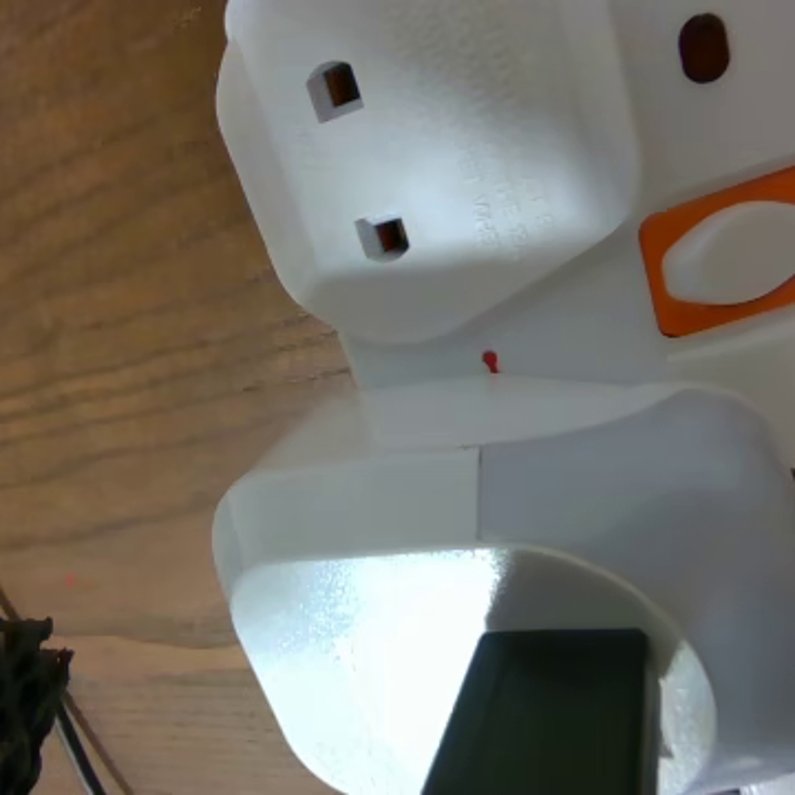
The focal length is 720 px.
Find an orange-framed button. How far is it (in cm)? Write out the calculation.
Position in the image: (745, 244)
Edge pixels: (723, 191), (763, 313)
Size in the image = sqrt((763 - 723)^2 + (313 - 191)^2) = 128 px
Real size: about 1.5 cm
Depth = focal length * real size / size in the image = 720 * 1.5 / 128 = 8.4 cm
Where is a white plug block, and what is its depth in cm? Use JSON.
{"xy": [564, 509], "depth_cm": 6.9}
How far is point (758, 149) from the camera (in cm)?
7.9
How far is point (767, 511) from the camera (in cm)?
6.7
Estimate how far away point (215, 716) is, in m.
0.197
